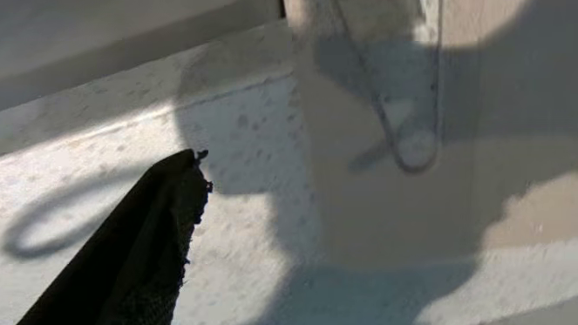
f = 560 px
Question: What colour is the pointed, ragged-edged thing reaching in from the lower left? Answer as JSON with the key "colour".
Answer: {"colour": "black"}

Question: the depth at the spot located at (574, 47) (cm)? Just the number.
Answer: 17.2

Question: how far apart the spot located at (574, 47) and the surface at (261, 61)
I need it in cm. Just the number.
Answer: 10.4

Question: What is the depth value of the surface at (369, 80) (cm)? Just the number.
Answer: 18.8

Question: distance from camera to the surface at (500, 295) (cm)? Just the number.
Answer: 26.1

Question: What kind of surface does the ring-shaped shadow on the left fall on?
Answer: A pale, speckled surface

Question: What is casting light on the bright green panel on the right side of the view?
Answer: The panel on the right isn't bright green; it is a dull beige or tan.

